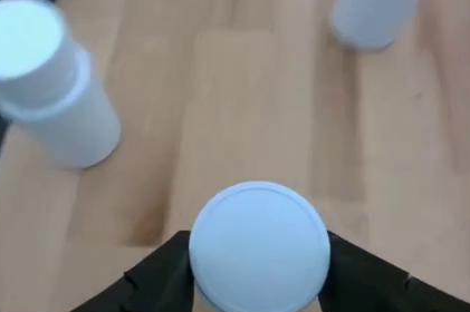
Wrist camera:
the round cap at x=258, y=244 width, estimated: 3.4 centimetres
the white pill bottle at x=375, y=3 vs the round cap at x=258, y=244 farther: The white pill bottle
